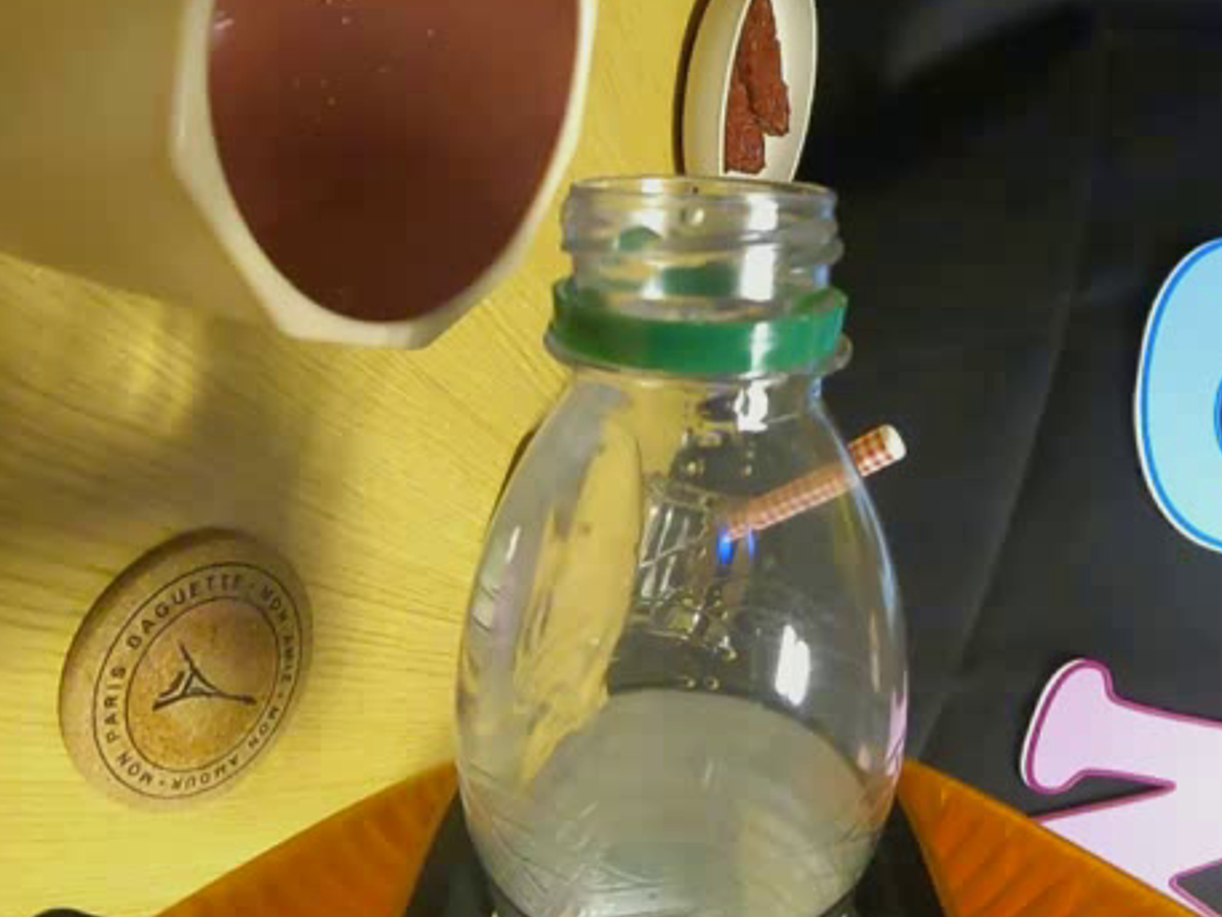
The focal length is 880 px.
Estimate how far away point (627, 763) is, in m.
0.09
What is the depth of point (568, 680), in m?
0.09
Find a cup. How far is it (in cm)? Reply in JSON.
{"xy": [359, 14], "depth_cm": 12.0}
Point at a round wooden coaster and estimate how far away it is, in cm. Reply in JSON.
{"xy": [183, 675], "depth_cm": 20.7}
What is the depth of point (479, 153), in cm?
12.6
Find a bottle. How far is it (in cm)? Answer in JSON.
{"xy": [680, 634], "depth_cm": 9.3}
